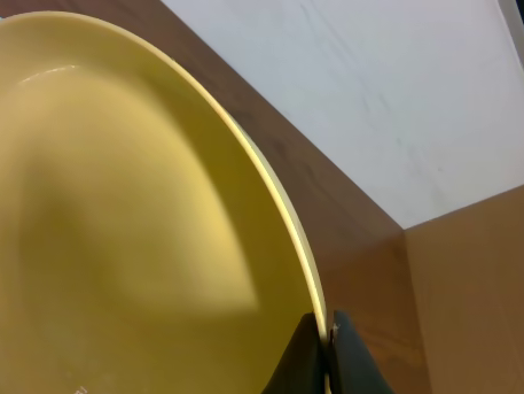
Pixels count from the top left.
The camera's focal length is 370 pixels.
| forward TCP travel left to the yellow plate near (x=101, y=229) | 4.3 centimeters. |
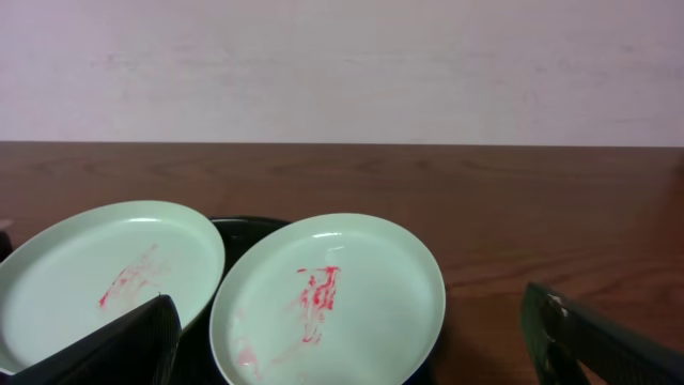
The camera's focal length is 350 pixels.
| forward TCP travel left to the white plate near (x=331, y=293) | 15.6 centimeters. |
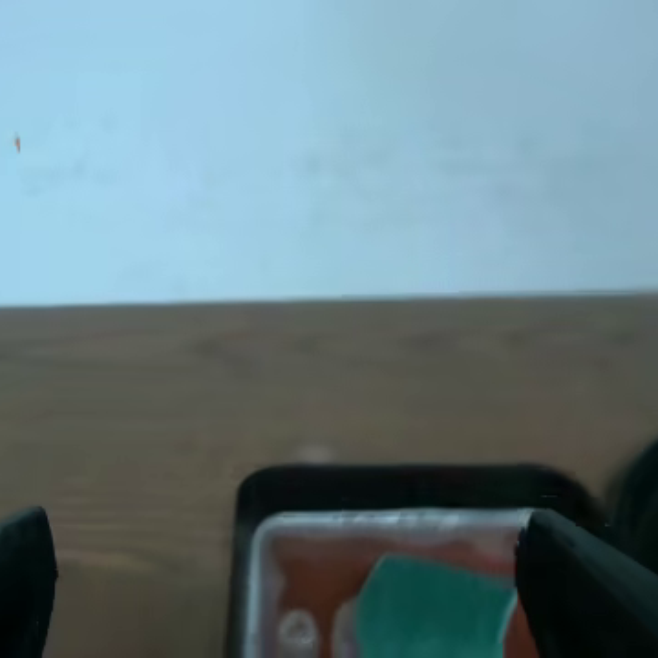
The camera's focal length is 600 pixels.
| forward TCP travel left to the sponge near (x=430, y=613) | 10.5 centimeters. |
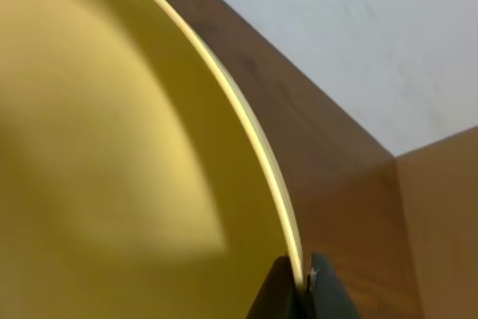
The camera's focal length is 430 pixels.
| forward TCP travel left to the yellow plate near (x=44, y=160) | 4.2 centimeters. |
